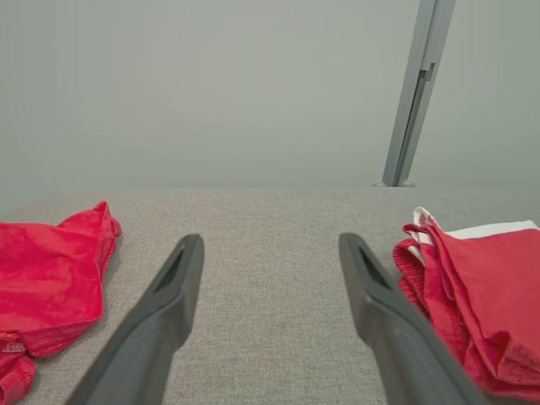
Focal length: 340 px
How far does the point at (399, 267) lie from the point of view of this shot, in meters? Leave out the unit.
0.271

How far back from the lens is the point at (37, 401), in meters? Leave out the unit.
0.203

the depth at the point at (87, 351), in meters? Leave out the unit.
0.234

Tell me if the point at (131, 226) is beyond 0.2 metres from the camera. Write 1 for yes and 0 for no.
1

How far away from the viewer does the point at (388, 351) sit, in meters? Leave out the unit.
0.069

